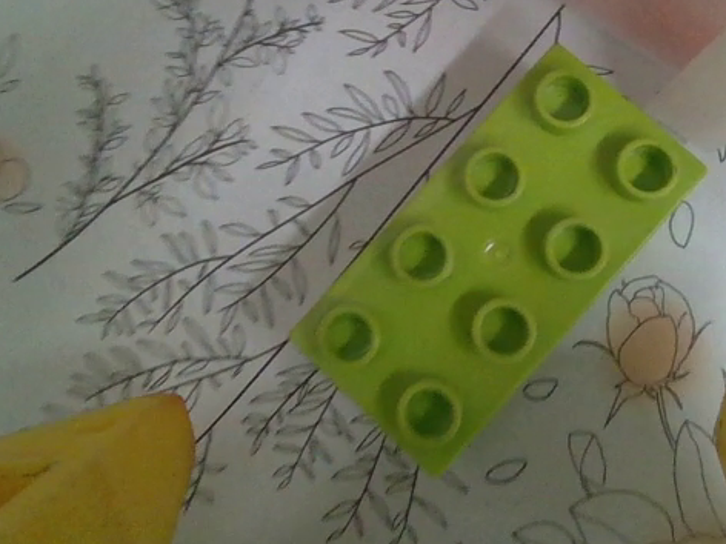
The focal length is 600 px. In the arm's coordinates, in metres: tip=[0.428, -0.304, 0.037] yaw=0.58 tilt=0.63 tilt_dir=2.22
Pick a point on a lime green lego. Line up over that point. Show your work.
Lime green lego: pixel (456, 303)
Going straight down, the gripper lands at: (453, 419)
Offset right in the image: about 0.001 m
Offset up in the image: about 0.017 m
Image right, in the arm's axes = (cos(yaw), sin(yaw)) = (cos(0.58), sin(0.58)) = (0.836, 0.548)
Image up, in the arm's axes = (-sin(yaw), cos(yaw)) = (-0.548, 0.836)
Move = offset right * image right + offset up * image up = 0.001 * (0.836, 0.548) + 0.017 * (-0.548, 0.836) = (-0.008, 0.015) m
Target = tip + move = (0.428, -0.304) + (-0.008, 0.015) = (0.420, -0.289) m
Length of the move = sqrt((-0.008)^2 + 0.015^2) = 0.017 m
Already lined up (within 0.02 m)? 0.017 < 0.02, so yes
